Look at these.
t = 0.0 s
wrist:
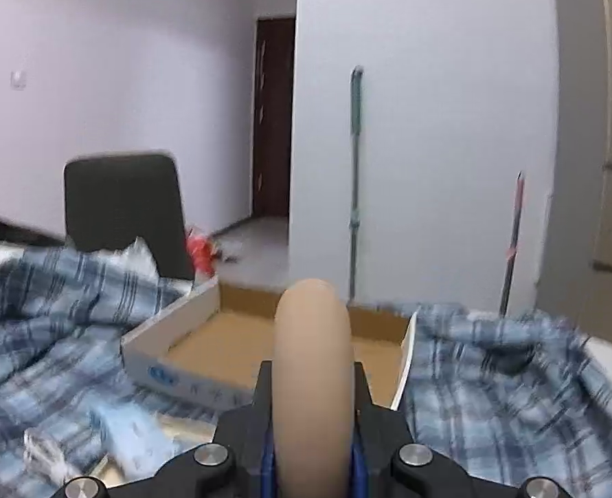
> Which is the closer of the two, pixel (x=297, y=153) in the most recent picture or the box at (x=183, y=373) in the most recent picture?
box at (x=183, y=373) in the most recent picture
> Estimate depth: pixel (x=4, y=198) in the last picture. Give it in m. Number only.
1.57
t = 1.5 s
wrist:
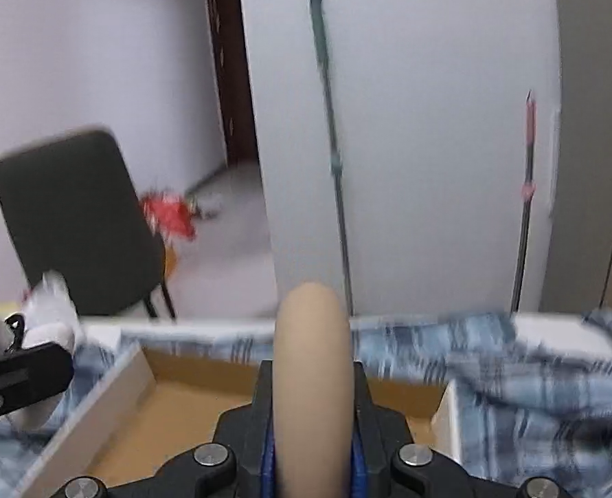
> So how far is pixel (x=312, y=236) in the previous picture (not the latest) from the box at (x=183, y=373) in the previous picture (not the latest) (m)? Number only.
1.27
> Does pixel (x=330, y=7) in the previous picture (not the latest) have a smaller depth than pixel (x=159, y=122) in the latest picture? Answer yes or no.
yes
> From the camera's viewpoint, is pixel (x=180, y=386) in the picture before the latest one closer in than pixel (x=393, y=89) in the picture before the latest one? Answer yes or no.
yes
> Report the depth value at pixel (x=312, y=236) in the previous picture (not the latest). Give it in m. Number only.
1.58
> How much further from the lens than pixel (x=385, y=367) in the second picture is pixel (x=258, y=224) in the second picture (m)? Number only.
2.42
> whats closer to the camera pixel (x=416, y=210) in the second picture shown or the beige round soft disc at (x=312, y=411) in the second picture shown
beige round soft disc at (x=312, y=411) in the second picture shown
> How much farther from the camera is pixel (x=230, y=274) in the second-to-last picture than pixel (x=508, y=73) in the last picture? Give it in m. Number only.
1.85
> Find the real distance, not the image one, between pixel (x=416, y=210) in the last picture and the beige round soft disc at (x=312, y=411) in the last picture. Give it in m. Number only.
1.28
